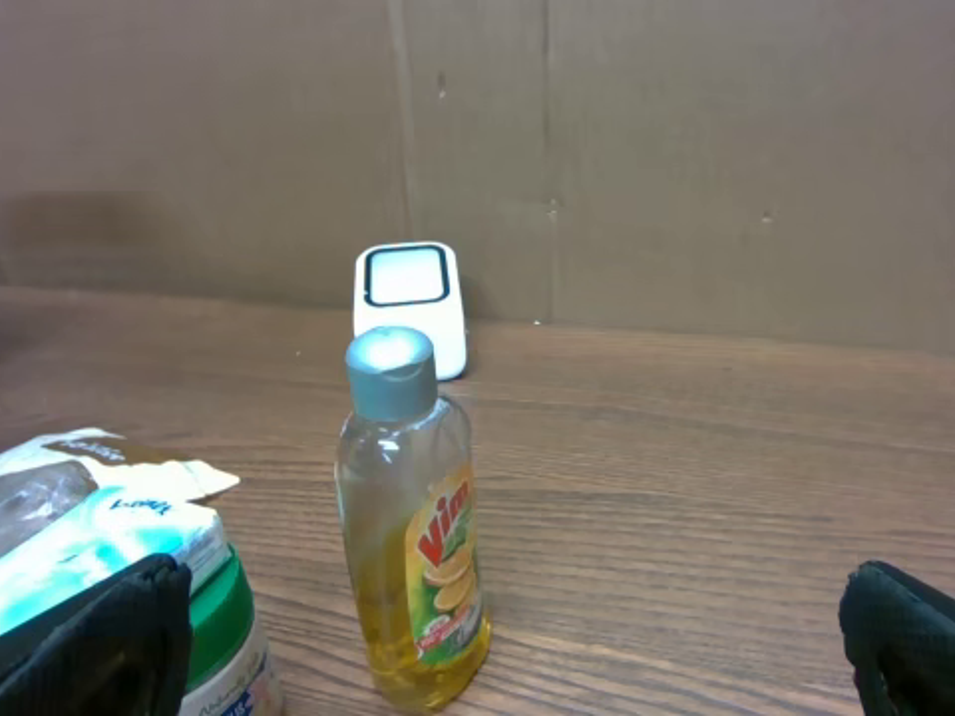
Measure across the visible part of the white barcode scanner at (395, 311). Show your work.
True size ≈ 8.8 cm
Edge pixels: (355, 311), (462, 311)
Apparent size = 462 − 355 = 107 px
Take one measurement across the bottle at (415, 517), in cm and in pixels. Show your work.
True size ≈ 5.1 cm
Edge pixels: (342, 525), (475, 512)
Apparent size = √((475 − 342)² + (525 − 512)²) = 134 px
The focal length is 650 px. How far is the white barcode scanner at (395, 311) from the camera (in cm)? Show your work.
Distance = focal length × true size / apparent size = 650 × 8.8 / 107 = 53.5 cm
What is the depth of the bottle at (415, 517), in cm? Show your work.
Distance = focal length × true size / apparent size = 650 × 5.1 / 134 = 24.7 cm
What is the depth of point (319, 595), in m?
0.338
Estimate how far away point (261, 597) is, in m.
0.338
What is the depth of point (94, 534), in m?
0.220
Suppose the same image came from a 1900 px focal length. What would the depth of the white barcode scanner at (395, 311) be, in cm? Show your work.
Distance = focal length × true size / apparent size = 1900 × 8.8 / 107 = 156.3 cm
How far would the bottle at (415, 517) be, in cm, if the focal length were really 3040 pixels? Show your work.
Distance = focal length × true size / apparent size = 3040 × 5.1 / 134 = 115.7 cm
